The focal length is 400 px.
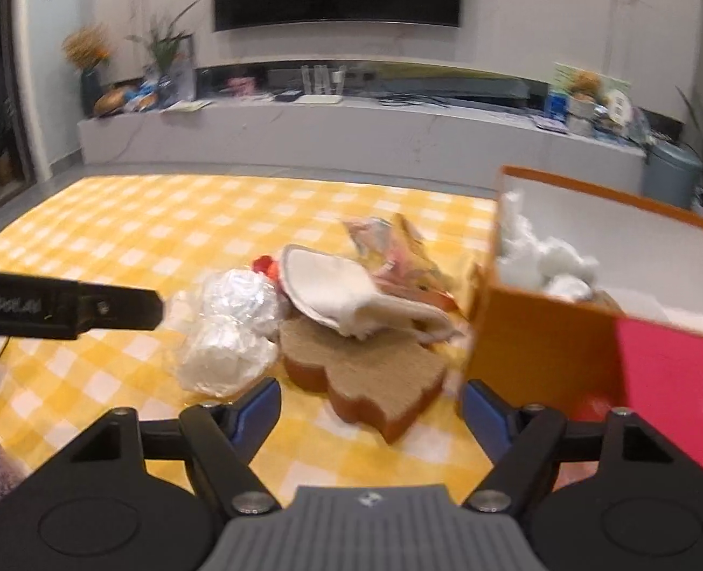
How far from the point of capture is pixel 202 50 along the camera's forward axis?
1.745 meters

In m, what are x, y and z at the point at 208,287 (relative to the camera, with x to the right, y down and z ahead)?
(-0.110, 0.002, 0.299)

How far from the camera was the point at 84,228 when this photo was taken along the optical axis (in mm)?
503

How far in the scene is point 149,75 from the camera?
1.837 metres

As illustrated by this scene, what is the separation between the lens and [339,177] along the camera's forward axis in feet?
5.440

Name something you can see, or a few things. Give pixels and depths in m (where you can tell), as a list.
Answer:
- white cloth (347,299)
- orange box (541,336): 0.203 m
- crumpled clear plastic bag (229,326)

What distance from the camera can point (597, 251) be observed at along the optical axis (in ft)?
1.137

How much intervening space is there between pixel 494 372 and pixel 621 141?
1665mm

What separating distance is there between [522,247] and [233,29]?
1981 mm

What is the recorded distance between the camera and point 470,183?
1.576m

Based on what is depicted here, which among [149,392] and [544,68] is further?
[544,68]

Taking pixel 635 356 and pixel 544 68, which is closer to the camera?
pixel 635 356

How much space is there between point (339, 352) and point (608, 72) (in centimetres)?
180.0

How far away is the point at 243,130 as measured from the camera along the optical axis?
1.720 meters

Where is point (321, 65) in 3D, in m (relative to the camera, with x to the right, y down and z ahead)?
(-0.145, -0.986, 1.628)

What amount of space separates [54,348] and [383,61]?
1.714 meters

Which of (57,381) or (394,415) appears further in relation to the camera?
(57,381)

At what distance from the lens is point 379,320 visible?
10.53 inches
